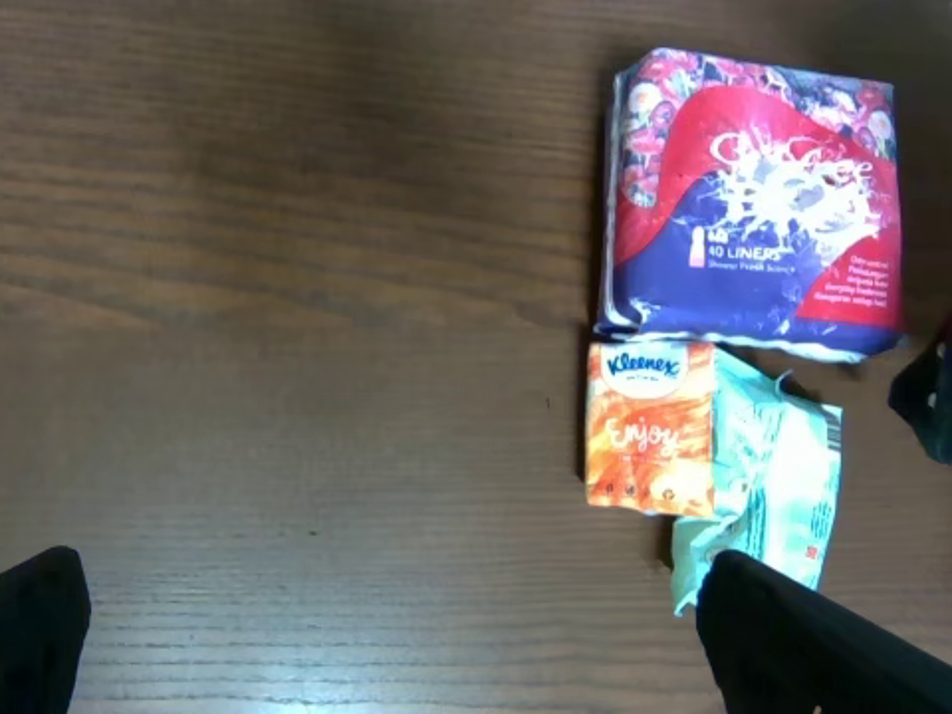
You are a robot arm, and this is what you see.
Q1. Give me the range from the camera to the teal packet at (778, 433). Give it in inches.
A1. 11.2

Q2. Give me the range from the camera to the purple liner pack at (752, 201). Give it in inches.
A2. 10.4

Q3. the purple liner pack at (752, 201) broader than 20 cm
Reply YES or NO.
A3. NO

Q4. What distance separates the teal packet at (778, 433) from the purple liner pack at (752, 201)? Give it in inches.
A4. 4.1

